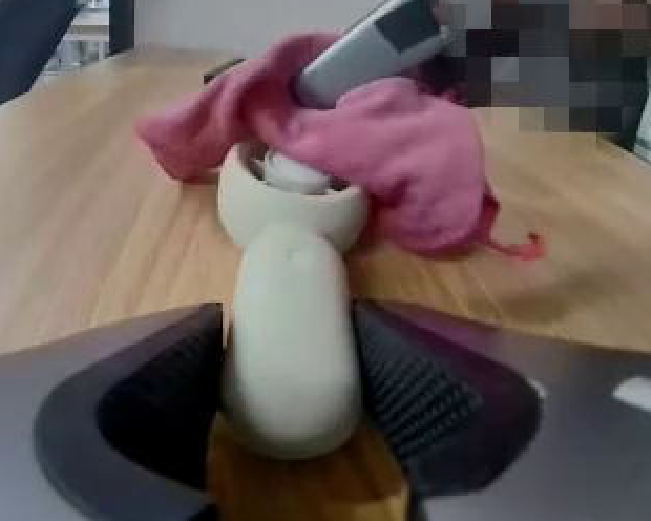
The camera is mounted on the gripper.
At what distance from the camera does the point at column 181, row 72 appear? No need to be exact.
around 41 cm
What's the distance to the pink cloth at column 387, row 152 from the camera position? No need to be exact. Not visible? Then just say missing.
around 15 cm
